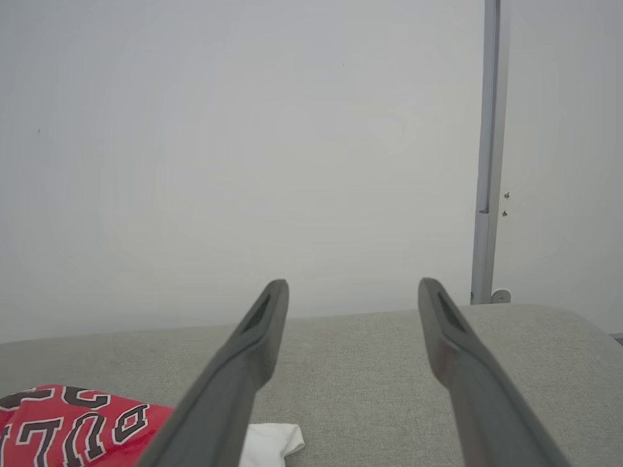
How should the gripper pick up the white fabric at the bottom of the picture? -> Pinch a loose fold of it gently and lift slowly so it doesn't snag or drag.
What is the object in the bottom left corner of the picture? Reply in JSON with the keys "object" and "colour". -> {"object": "sports jersey", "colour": "red"}
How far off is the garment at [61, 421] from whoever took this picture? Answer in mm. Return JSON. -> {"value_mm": 295}
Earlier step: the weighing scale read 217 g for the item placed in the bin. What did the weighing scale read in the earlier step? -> The scale read 217 g.
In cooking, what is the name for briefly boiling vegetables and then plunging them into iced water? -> Blanching
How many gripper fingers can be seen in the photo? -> Two gripper fingers can be seen.
